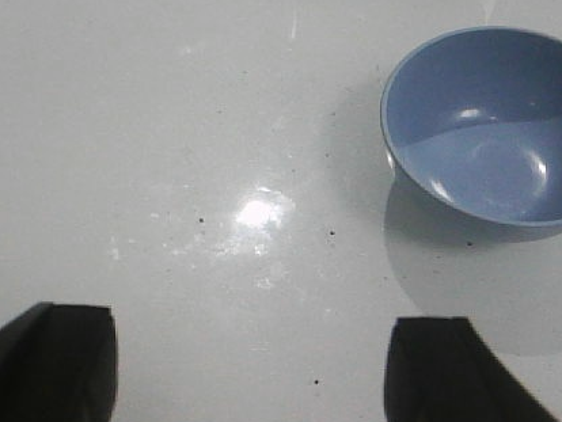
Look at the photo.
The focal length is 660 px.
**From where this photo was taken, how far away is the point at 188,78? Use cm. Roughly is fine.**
45

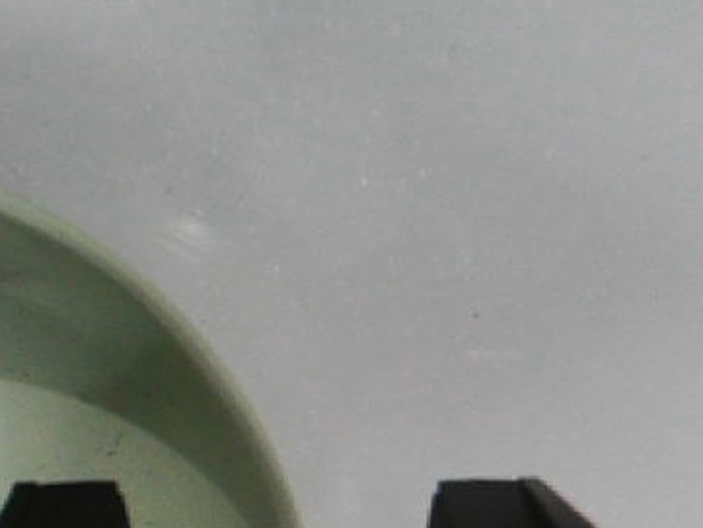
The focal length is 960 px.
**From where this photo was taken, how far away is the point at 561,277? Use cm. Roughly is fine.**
19

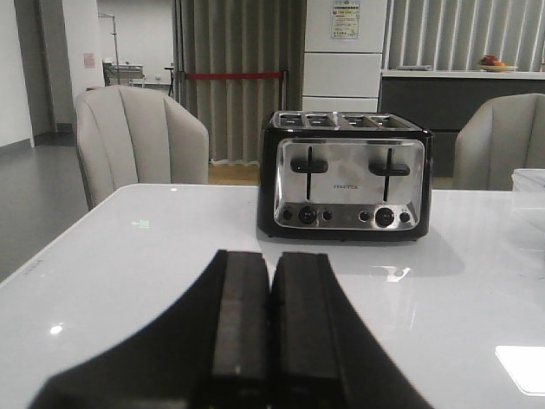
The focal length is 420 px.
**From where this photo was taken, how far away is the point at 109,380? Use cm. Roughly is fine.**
6

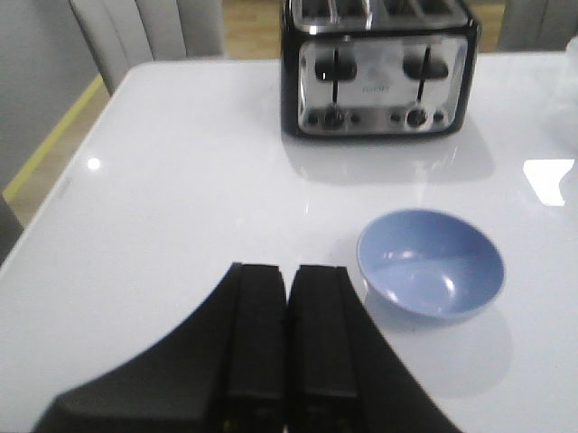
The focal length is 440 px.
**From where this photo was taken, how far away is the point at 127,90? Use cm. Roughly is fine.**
80

